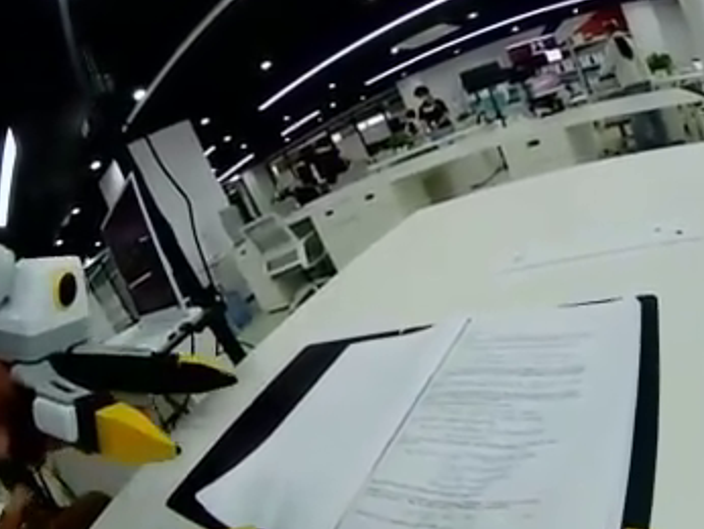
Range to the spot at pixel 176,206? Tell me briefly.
4.46m.
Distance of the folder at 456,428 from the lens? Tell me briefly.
0.30m.
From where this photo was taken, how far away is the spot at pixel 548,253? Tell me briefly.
0.55m, roughly.
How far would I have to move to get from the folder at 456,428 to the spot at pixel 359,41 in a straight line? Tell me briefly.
Approximately 5.64m.
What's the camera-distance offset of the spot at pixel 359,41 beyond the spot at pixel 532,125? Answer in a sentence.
The spot at pixel 359,41 is 2.47m farther back.
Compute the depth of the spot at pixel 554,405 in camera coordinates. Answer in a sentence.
The camera is 0.27m from the spot at pixel 554,405.
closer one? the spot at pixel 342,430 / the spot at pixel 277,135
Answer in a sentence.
Pretty sure it's the spot at pixel 342,430.
